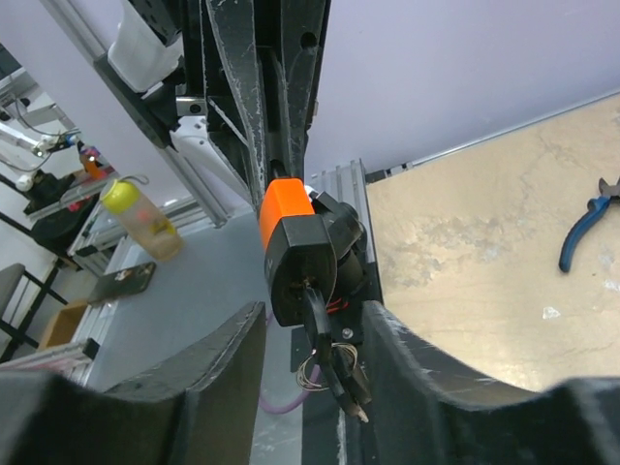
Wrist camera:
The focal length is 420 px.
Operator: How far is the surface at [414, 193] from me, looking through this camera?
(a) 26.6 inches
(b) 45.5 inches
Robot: (a)
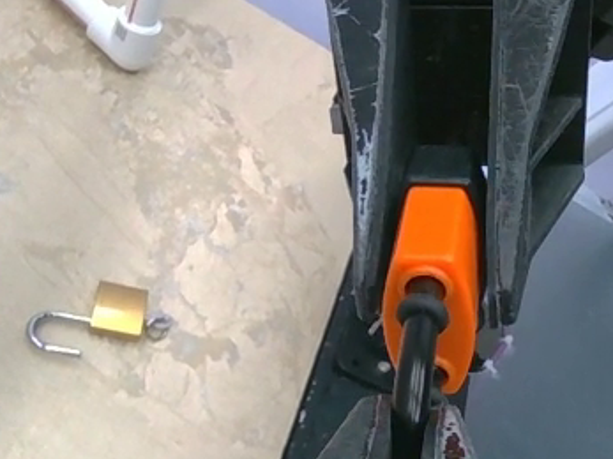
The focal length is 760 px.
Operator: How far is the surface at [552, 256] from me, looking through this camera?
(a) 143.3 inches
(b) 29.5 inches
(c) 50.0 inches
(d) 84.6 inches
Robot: (b)
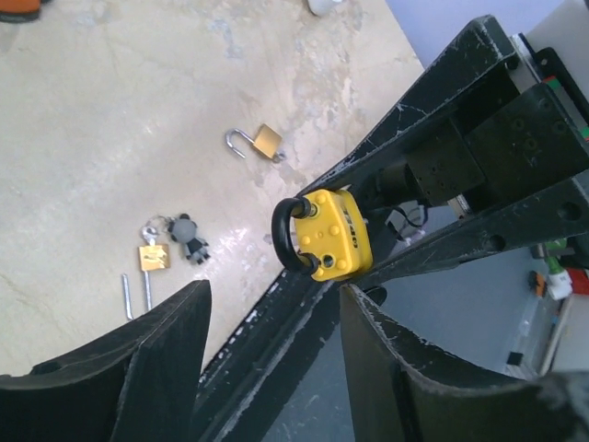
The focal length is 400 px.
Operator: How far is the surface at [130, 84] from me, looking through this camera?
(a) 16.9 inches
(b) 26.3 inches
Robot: (a)
